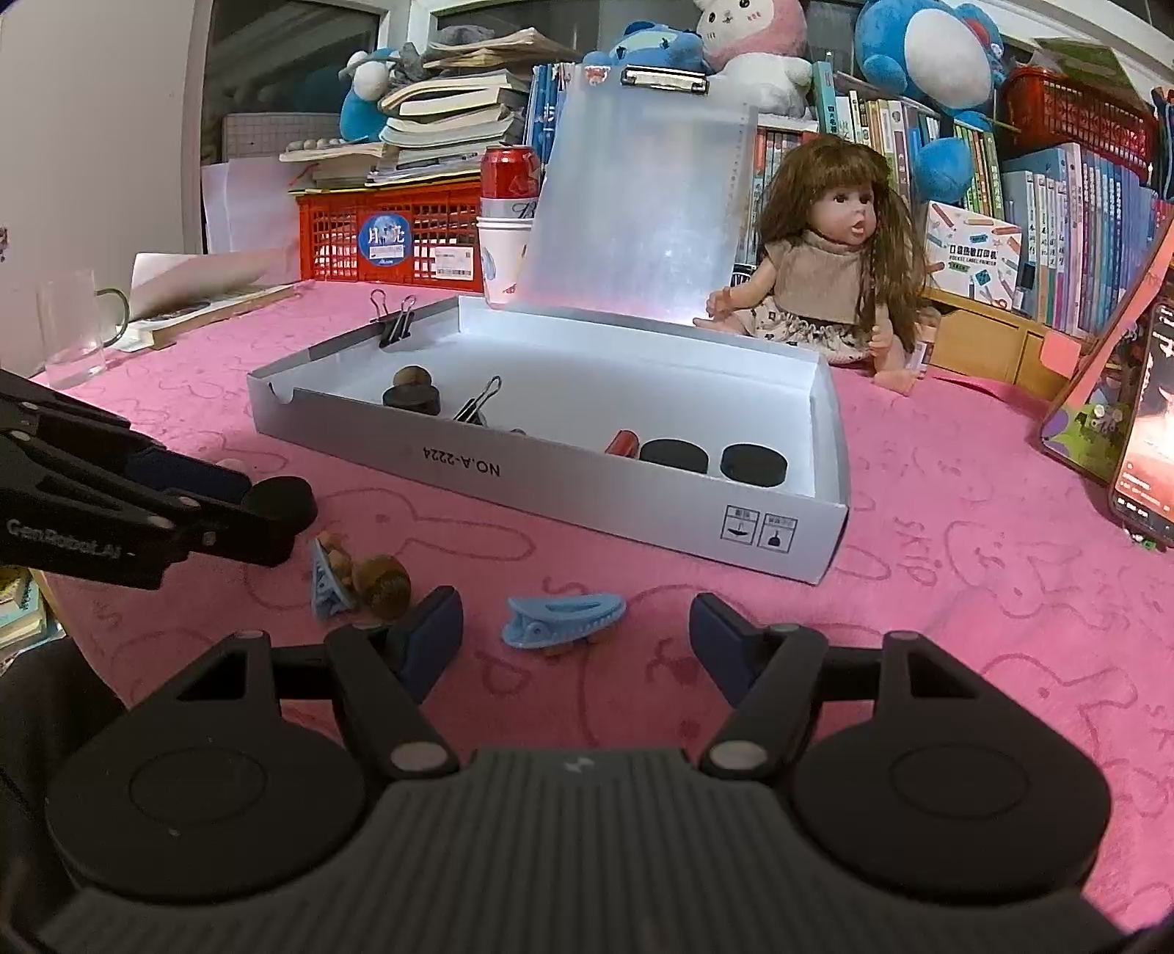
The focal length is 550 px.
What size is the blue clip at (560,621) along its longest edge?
36 mm.
